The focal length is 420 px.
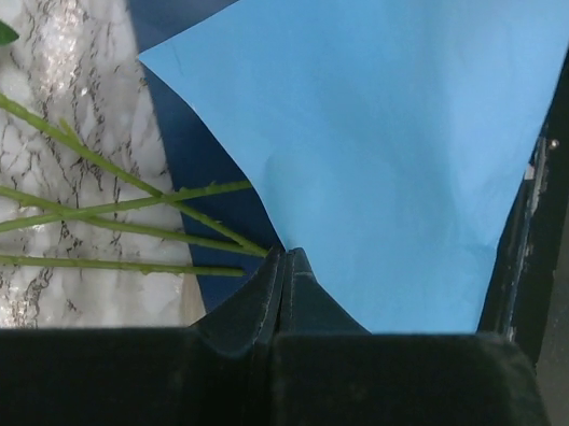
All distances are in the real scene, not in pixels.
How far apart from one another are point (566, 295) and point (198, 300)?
1.356 feet

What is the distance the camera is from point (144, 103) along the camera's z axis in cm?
24.4

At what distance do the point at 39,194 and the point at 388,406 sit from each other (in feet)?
0.79

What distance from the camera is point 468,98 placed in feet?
1.10

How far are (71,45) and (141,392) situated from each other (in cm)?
24.1

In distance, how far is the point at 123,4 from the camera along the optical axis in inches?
9.21

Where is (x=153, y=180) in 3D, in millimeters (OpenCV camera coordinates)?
(-76, -19, 250)

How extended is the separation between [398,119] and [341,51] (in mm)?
68

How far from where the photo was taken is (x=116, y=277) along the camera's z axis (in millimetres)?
247

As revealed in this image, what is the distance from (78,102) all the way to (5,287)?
0.10m

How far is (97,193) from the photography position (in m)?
0.24

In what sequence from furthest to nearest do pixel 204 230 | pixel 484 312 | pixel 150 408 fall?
pixel 484 312
pixel 204 230
pixel 150 408

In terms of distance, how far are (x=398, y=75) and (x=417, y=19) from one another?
45 mm

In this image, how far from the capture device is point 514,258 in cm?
40.7

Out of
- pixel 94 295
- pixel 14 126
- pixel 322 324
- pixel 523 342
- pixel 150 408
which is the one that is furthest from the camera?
pixel 523 342

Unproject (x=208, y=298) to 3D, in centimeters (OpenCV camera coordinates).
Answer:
(-4.8, 5.4, 27.2)

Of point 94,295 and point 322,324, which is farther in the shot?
point 94,295

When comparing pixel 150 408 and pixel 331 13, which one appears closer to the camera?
pixel 150 408

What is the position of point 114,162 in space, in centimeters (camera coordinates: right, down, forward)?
(-9.5, -2.8, 24.1)

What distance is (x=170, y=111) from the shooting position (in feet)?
0.82

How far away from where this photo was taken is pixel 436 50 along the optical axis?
316 millimetres

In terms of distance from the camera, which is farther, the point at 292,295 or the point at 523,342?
the point at 523,342

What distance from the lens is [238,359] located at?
44mm
